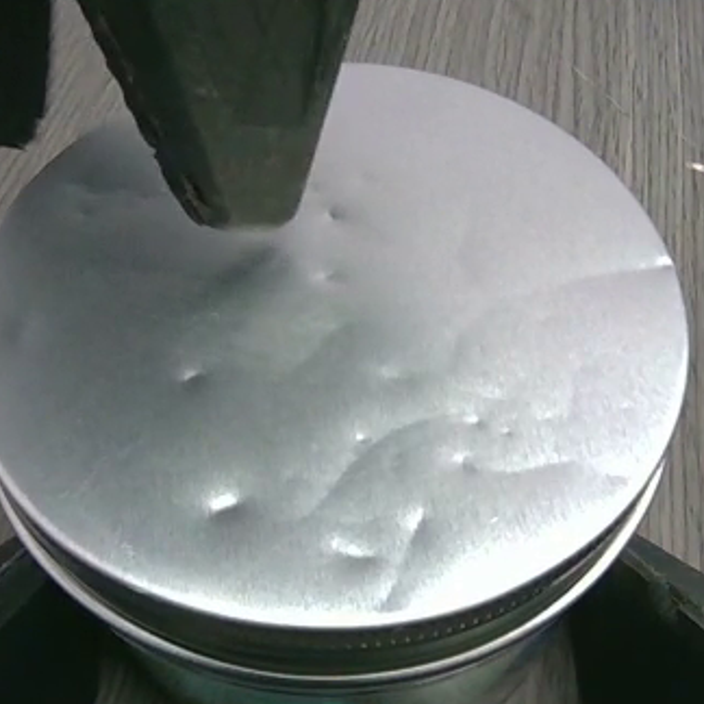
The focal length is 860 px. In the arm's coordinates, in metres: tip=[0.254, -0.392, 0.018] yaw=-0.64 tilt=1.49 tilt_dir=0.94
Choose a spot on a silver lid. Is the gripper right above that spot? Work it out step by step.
Silver lid: pixel (370, 413)
Spot straight below the gripper: (341, 528)
Error right in the image ≈ 0.006 m
Error up in the image ≈ -0.019 m, ignoring height (the point only appears above the landing spot because of the viewpoint)
Image right, in the arm's axes = (cos(yaw), sin(yaw)) = (cos(-0.64), sin(-0.64)) = (0.802, -0.597)
Image up, in the arm's axes = (-sin(yaw), cos(yaw)) = (0.597, 0.802)
Move = error right × image right + error up × image up = 0.006 × (0.802, -0.597) + (-0.019) × (0.597, 0.802) = (-0.007, -0.019) m
Goal = tip + move = (0.254, -0.392) + (-0.007, -0.019) = (0.247, -0.411) m
Distance to move = √((-0.007)² + (-0.019)²) = 0.02025 m
Lined up (within 0.02 m)? 0.02025 ≥ 0.02, so no
